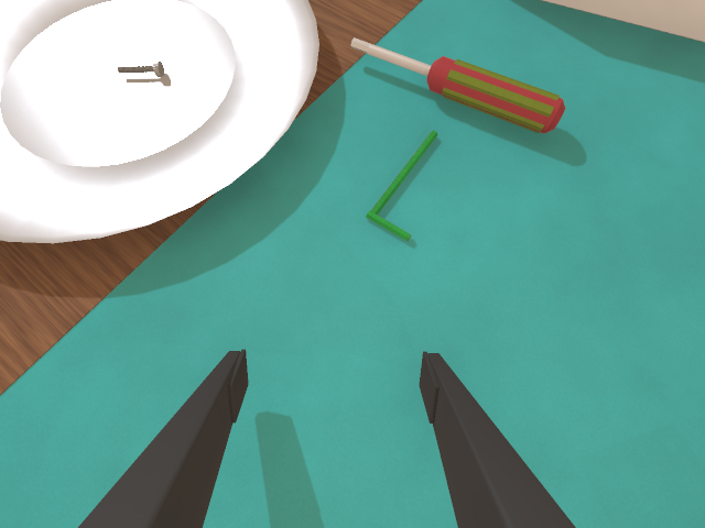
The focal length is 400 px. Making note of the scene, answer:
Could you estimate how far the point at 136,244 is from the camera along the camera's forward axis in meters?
0.171

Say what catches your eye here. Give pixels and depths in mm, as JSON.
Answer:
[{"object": "hex key", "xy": [394, 186], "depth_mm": 177}, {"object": "screwdriver", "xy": [480, 89], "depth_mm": 183}, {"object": "plate", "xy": [140, 125], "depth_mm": 191}, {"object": "bolt", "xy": [154, 69], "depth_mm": 198}]

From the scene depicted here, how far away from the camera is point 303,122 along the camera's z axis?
196 mm

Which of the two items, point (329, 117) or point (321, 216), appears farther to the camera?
point (329, 117)

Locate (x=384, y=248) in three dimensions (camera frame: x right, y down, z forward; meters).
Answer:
(0.014, -0.007, 0.169)

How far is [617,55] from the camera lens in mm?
211

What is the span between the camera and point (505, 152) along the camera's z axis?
18.7 cm

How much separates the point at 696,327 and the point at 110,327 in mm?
230

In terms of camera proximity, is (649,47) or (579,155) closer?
(579,155)

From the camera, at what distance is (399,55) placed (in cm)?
19.7

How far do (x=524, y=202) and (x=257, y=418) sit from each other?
0.469ft

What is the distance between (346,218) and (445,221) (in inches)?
1.71

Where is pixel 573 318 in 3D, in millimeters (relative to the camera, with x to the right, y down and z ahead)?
(87, 21, 156)

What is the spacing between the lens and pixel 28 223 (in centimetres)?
15.9

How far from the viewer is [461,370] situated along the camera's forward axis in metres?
0.149

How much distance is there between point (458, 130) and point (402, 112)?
0.096 feet

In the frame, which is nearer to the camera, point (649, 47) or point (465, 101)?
point (465, 101)

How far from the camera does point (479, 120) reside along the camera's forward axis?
0.195 meters
